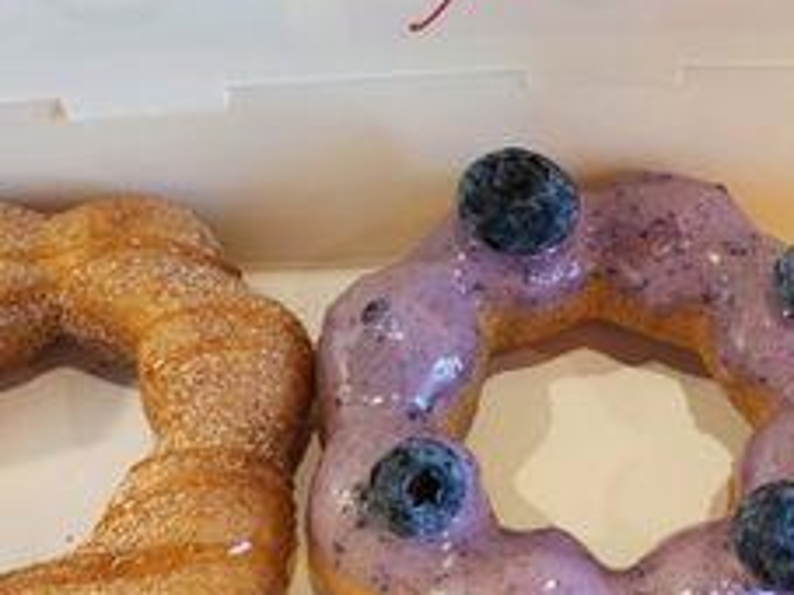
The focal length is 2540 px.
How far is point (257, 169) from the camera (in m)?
0.376
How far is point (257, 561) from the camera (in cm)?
34.4
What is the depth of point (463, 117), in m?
0.367
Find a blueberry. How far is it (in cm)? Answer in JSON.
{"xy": [519, 201], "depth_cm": 35.2}
